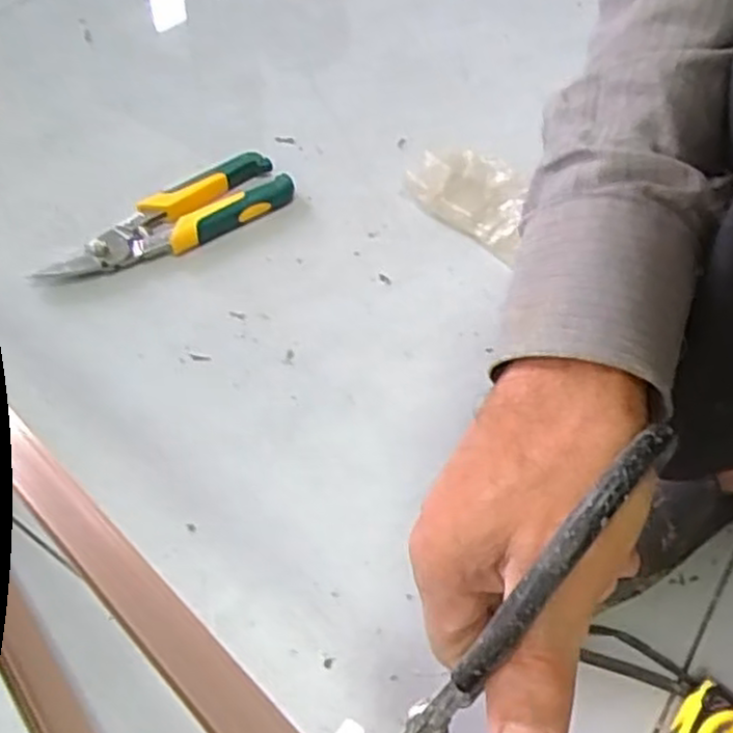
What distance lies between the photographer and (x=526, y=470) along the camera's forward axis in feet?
0.775

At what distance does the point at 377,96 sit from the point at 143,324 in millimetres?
331

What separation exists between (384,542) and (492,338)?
0.178 m

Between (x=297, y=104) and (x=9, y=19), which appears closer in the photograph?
(x=297, y=104)

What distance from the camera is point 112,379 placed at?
0.524 m

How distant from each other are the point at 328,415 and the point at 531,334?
0.927 ft

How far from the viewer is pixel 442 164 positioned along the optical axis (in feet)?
2.118

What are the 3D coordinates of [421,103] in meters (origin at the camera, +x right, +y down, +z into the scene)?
(0.051, -0.244, 0.721)

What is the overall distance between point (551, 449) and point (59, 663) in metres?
0.298

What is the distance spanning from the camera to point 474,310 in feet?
1.884

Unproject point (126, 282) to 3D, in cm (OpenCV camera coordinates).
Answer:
(-17.6, -6.1, 57.1)

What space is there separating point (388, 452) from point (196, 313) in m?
0.175

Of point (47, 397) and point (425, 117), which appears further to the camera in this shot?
point (425, 117)

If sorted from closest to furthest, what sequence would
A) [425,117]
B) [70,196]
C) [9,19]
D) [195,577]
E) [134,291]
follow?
[195,577], [134,291], [70,196], [425,117], [9,19]

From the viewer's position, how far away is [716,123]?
26.2cm

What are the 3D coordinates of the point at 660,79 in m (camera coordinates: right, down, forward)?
(0.097, -0.095, 0.256)

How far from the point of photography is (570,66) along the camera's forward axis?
77.5 centimetres

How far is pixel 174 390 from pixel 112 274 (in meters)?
0.115

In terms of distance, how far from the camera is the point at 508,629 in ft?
0.712

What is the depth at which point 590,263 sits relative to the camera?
0.249 metres

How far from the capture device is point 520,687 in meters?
0.221

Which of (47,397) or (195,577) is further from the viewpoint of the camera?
(47,397)

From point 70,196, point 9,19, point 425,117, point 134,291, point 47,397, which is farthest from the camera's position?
point 9,19
